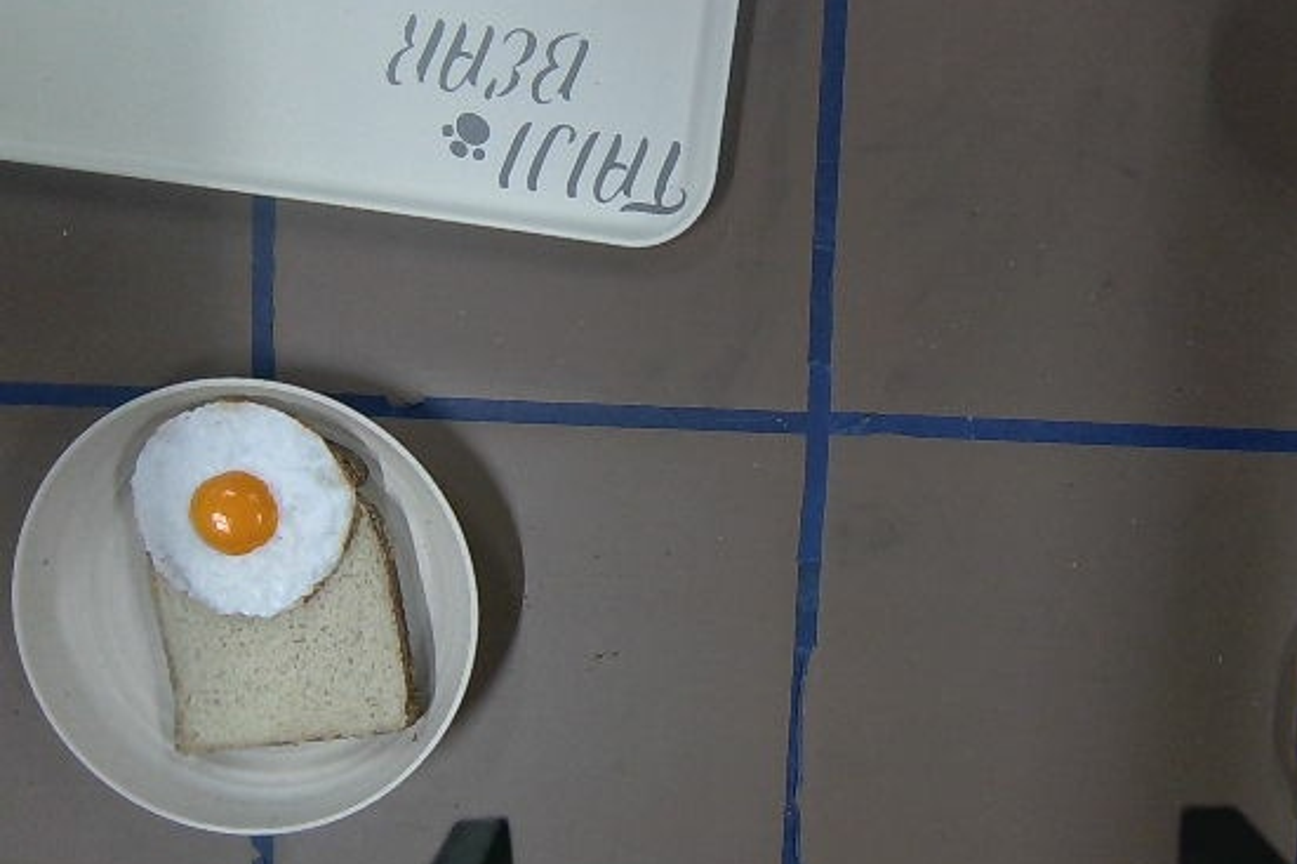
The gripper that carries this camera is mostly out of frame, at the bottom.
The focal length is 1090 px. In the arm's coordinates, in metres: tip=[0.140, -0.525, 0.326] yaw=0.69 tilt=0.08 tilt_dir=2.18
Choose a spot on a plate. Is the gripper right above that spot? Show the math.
Plate: pixel (81, 594)
Spot straight below the gripper: (784, 545)
Offset right in the picture ≈ -0.311 m
Offset up in the picture ≈ -0.012 m
Picture right, in the arm's axes = (cos(yaw), sin(yaw)) = (cos(0.69), sin(0.69)) = (0.771, 0.637)
Picture up, in the arm's axes = (-sin(yaw), cos(yaw)) = (-0.637, 0.771)
Move = offset right × picture right + offset up × picture up = -0.311 × (0.771, 0.637) + (-0.012) × (-0.637, 0.771) = (-0.232, -0.207) m
Target = tip + move = (0.140, -0.525) + (-0.232, -0.207) = (-0.092, -0.732) m
Distance to move = √((-0.232)² + (-0.207)²) = 0.311 m
Lined up (within 0.02 m)? 0.311 ≥ 0.02, so no
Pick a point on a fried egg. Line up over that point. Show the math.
Fried egg: pixel (243, 495)
Spot straight below the gripper: (784, 545)
Offset right in the picture ≈ -0.226 m
Offset up in the picture ≈ 0.031 m
Picture right, in the arm's axes = (cos(yaw), sin(yaw)) = (cos(0.69), sin(0.69)) = (0.771, 0.637)
Picture up, in the arm's axes = (-sin(yaw), cos(yaw)) = (-0.637, 0.771)
Move = offset right × picture right + offset up × picture up = -0.226 × (0.771, 0.637) + 0.031 × (-0.637, 0.771) = (-0.194, -0.120) m
Target = tip + move = (0.140, -0.525) + (-0.194, -0.120) = (-0.054, -0.645) m
Distance to move = √((-0.194)² + (-0.120)²) = 0.228 m
Lined up to begin with (within 0.02 m)? 0.228 ≥ 0.02, so no
